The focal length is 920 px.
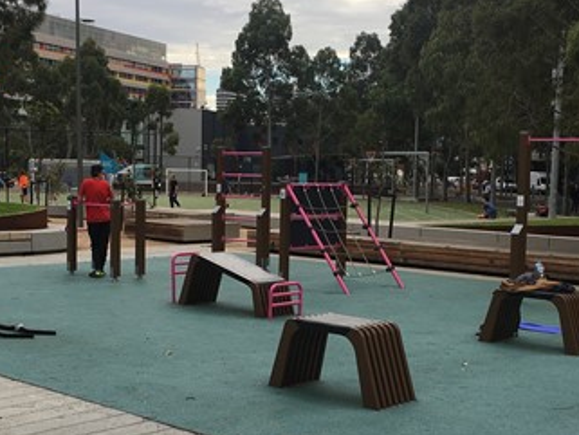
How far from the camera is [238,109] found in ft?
259

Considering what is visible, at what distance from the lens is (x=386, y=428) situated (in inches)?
230

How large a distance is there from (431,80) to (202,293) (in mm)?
34906

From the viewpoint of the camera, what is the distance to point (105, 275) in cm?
1438

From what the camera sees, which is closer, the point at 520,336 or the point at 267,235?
the point at 520,336

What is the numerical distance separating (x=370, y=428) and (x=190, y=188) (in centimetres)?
6066

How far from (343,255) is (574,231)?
6.97 metres

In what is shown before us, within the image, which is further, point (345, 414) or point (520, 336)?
point (520, 336)

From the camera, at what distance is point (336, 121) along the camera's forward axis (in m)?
78.1

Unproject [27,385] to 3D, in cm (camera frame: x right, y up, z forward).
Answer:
(-199, -128, 694)

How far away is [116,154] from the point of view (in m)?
76.5

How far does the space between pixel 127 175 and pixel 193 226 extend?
1754 cm

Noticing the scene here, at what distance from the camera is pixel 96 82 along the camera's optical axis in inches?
2840

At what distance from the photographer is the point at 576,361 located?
8.28 m

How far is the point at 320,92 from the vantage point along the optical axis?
3079 inches

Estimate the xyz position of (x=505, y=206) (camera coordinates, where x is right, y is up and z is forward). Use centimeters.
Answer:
(1144, 56, 4852)

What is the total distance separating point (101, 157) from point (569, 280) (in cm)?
4859

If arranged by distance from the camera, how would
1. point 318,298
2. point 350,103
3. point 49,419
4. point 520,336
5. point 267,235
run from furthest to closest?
point 350,103
point 267,235
point 318,298
point 520,336
point 49,419

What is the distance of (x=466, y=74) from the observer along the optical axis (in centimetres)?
3978

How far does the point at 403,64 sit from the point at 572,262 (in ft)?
150

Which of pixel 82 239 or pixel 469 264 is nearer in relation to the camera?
pixel 469 264

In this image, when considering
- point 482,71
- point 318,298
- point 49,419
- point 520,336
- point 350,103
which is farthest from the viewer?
point 350,103

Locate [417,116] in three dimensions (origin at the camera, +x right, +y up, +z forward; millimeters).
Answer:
(7724, 6064, 55710)
